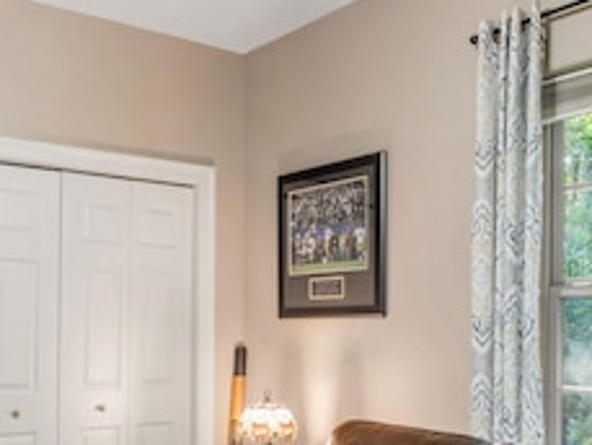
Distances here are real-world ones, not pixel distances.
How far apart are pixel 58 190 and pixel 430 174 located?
1702mm

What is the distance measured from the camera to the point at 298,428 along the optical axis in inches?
154

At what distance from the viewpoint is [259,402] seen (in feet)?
13.2

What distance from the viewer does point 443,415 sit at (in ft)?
10.8

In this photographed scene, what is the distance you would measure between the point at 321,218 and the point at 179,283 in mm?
844

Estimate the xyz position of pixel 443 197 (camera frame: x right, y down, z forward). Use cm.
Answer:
(57, -8, 342)

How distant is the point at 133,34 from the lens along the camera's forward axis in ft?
13.5

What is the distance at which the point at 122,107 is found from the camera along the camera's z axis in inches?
159

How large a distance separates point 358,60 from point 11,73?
5.19ft

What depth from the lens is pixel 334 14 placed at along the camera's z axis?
4.01 metres

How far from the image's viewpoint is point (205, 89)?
438 centimetres

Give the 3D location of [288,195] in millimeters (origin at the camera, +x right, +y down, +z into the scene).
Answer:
(-60, -124, 4115)

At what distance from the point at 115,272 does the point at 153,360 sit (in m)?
0.50

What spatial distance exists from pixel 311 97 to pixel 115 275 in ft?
4.28

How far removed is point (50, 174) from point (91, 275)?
528 millimetres

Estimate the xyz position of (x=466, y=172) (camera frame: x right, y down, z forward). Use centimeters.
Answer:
(64, -18, 334)

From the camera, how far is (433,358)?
3372 millimetres

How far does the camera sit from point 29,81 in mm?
3696
